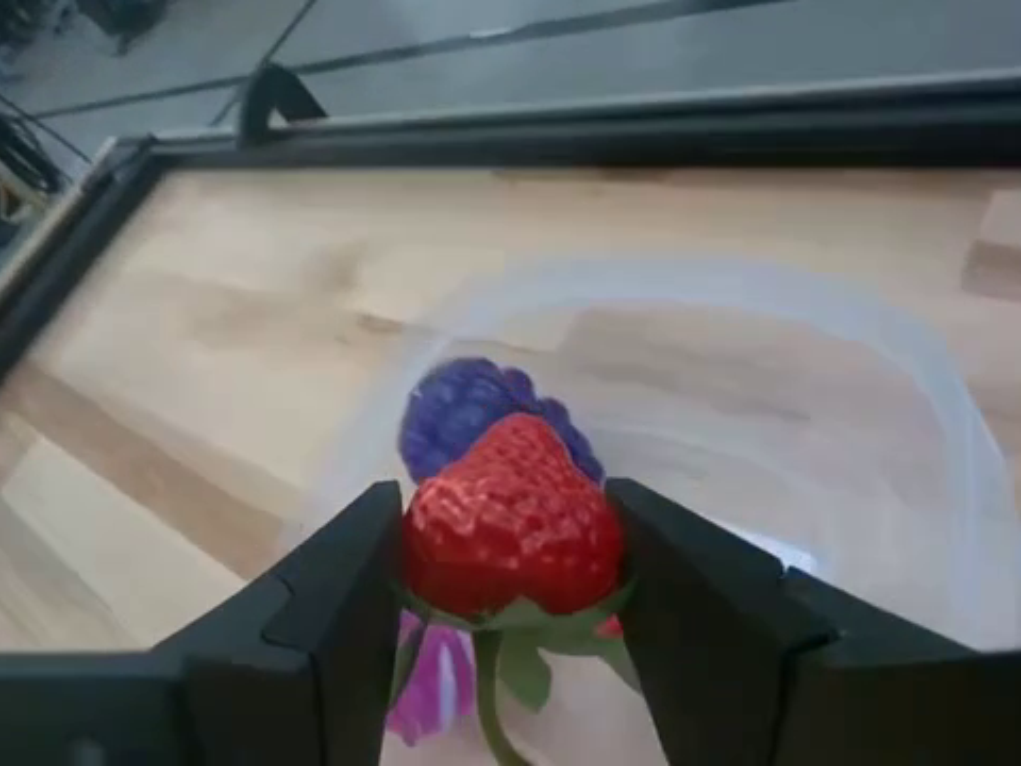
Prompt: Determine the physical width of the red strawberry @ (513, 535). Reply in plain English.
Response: Best guess: 28 mm.

